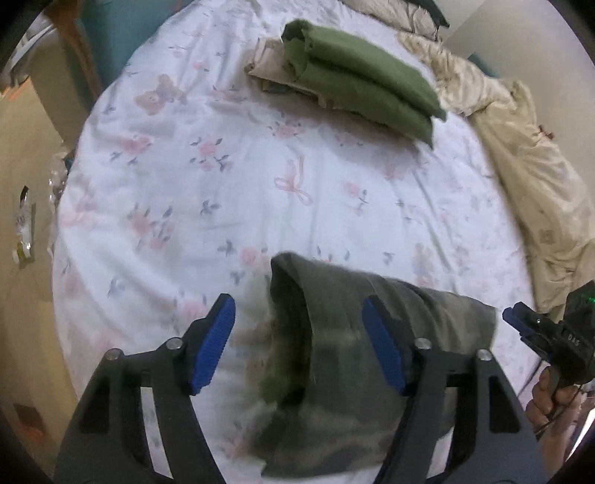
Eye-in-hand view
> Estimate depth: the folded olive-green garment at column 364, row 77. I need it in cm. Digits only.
23.4
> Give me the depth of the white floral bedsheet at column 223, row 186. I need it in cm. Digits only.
21.7
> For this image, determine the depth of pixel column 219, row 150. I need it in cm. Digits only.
22.5
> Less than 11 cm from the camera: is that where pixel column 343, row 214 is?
no
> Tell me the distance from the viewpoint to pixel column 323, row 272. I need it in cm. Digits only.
15.8
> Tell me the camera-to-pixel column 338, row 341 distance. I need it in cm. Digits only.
13.4
